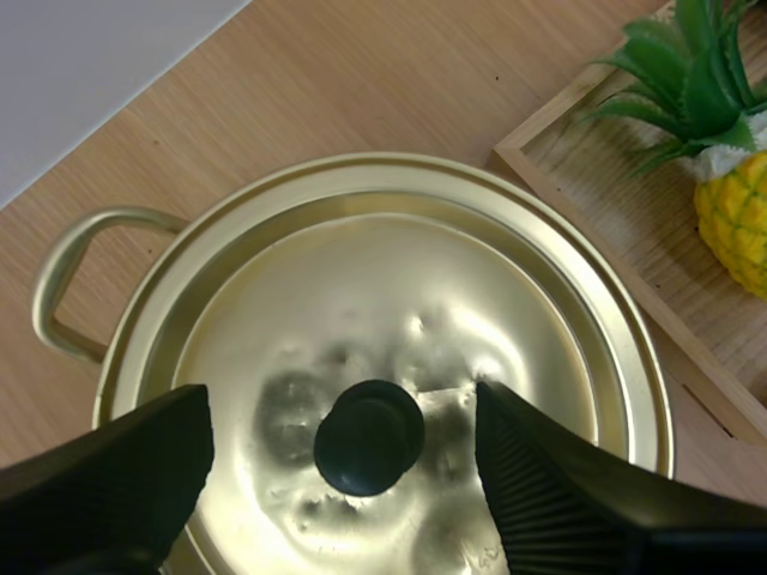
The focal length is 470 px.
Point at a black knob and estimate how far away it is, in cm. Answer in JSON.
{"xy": [367, 436], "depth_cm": 11.2}
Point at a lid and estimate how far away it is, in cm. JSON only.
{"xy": [397, 288], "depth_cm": 14.7}
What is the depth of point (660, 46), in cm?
16.0
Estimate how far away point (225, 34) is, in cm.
24.0
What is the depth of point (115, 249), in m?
0.230
